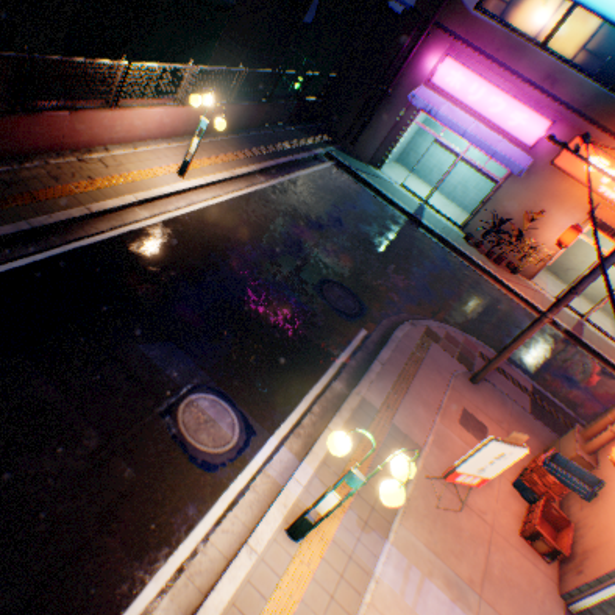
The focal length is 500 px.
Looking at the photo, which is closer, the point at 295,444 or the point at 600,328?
the point at 295,444

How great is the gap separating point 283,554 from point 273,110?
15.7m

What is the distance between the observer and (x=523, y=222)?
64.8ft

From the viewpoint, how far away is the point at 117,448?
6.83m

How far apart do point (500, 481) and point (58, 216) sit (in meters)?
10.1

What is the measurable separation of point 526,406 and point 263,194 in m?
9.07

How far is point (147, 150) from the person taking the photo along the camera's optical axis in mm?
12636

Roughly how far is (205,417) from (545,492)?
6770mm

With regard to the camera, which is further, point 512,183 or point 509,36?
point 512,183

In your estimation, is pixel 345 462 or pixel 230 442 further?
pixel 345 462

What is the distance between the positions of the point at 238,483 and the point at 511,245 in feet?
55.1

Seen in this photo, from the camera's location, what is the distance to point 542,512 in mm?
10414

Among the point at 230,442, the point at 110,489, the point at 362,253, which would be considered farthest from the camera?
the point at 362,253

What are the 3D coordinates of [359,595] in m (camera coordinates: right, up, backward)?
(0.65, -3.82, -7.15)

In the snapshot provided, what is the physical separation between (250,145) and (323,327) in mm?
8054

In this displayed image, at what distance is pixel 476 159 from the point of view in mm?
22863

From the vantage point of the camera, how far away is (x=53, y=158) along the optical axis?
403 inches

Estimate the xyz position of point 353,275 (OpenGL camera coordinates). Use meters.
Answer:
(1.22, 0.95, -14.09)

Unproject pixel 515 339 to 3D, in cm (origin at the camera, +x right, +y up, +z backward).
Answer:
(463, -66, -1197)

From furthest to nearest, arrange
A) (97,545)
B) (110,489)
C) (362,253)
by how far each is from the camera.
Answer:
(362,253)
(110,489)
(97,545)

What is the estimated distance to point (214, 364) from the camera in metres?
8.91

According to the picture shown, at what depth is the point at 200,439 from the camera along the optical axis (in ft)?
25.2

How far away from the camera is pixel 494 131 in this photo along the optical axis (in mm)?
19639
